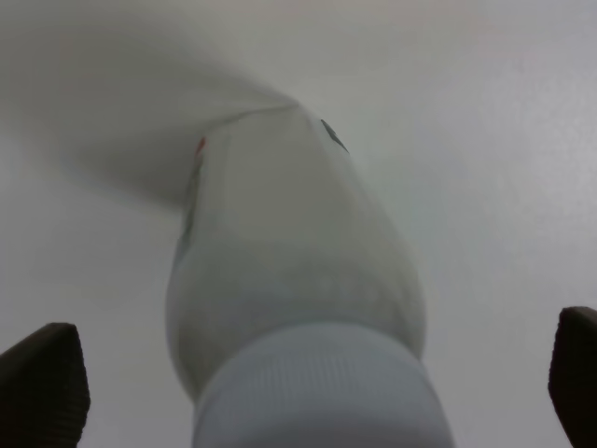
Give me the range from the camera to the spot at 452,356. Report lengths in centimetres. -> Roughly 26.3 cm
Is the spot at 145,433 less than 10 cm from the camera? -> No
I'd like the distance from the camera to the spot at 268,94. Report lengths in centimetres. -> Roughly 20.5 cm
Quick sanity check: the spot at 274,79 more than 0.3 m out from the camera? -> No
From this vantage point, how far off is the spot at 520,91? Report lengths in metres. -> Roughly 0.217 m
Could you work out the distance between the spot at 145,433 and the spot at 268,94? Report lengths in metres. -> Roughly 0.161 m
